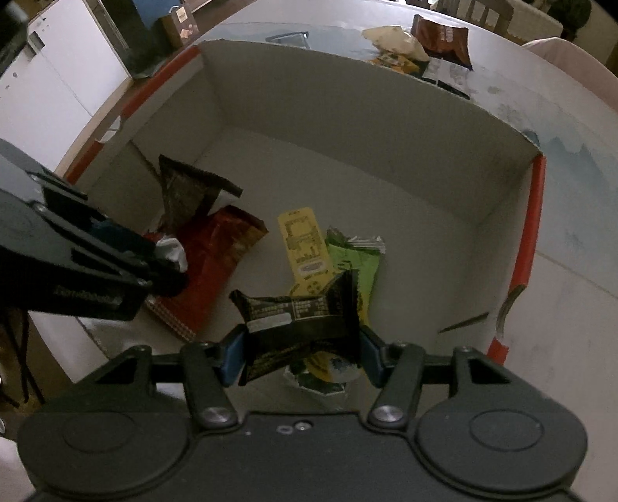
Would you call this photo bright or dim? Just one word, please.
Dim
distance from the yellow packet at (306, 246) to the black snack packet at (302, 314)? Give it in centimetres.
Approx. 7.0 cm
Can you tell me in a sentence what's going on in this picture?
A black gripper holds a dark wrapped packet over an open cardboard box with several colourful packets inside, while another dark robotic device reaches in from the left.
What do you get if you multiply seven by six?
Forty-two
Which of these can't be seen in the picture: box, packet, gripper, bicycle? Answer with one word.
Bicycle
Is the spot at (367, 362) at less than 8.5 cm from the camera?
Nope
